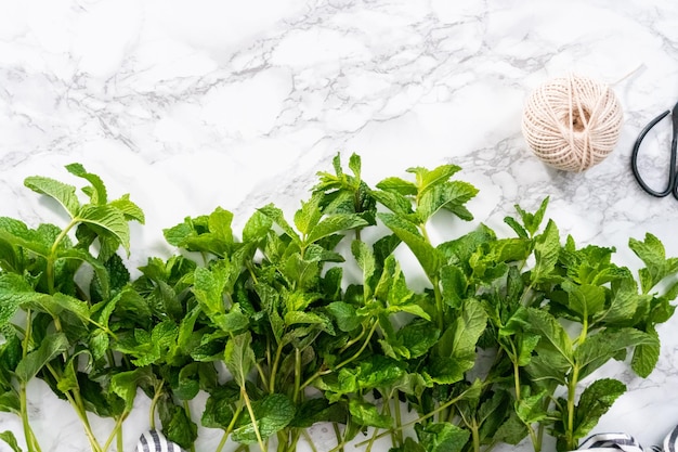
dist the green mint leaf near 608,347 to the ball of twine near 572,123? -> 0.149 m
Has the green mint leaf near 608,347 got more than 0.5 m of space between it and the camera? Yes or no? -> yes
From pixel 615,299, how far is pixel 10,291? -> 0.386 m
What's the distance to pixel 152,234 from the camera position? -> 0.821 m
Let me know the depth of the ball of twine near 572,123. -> 0.800 m
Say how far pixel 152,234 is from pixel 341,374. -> 0.163 m
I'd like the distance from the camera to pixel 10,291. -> 0.745 m
